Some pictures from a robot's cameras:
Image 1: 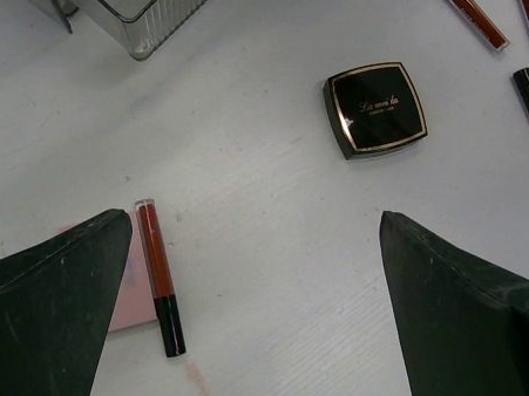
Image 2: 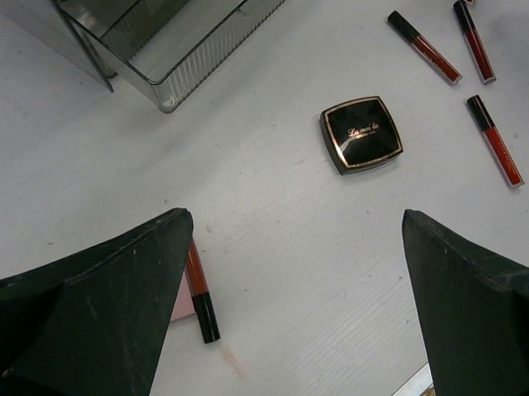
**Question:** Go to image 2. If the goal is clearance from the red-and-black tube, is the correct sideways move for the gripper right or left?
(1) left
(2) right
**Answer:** 1

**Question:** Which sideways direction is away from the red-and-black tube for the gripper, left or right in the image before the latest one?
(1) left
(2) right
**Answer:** 2

